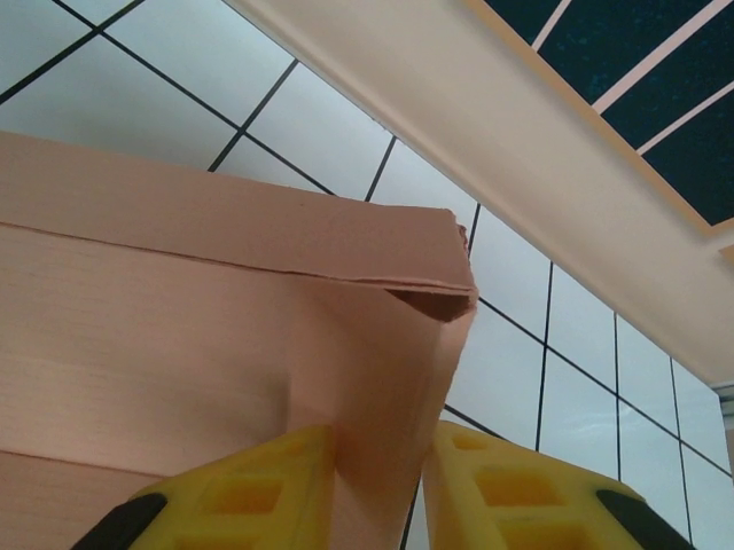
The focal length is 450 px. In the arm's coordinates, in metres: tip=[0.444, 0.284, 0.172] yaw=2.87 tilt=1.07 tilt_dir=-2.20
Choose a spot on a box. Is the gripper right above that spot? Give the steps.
Box: at (333, 291)
Spot straight below the gripper: (376, 446)
Error right in the image ≈ -0.020 m
Error up in the image ≈ 0.023 m
Image right, in the arm's axes = (cos(yaw), sin(yaw)) = (cos(2.87), sin(2.87)) = (-0.963, 0.268)
Image up, in the arm's axes = (-sin(yaw), cos(yaw)) = (-0.268, -0.963)
Move = error right × image right + error up × image up = -0.020 × (-0.963, 0.268) + 0.023 × (-0.268, -0.963) = (0.013, -0.028) m
Goal = tip + move = (0.444, 0.284) + (0.013, -0.028) = (0.457, 0.256) m
Distance to move = √(0.013² + (-0.028)²) = 0.031 m
Lined up (within 0.02 m)? 0.031 ≥ 0.02, so no
